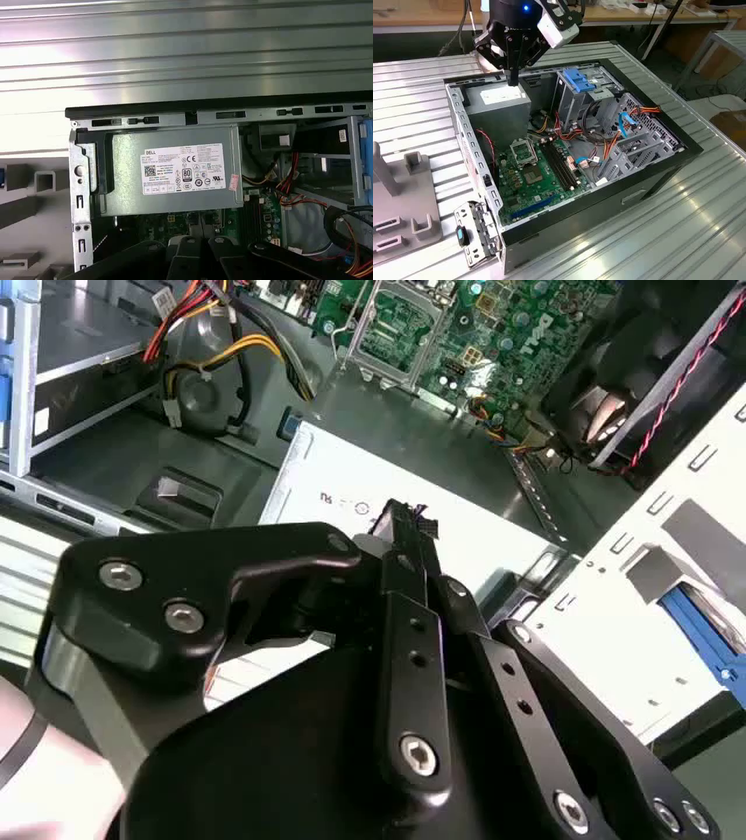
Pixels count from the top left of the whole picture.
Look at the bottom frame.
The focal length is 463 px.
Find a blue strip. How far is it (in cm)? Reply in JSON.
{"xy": [700, 623], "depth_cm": 33.2}
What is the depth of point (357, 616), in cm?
11.3
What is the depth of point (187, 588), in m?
0.077
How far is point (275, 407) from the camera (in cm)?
33.7
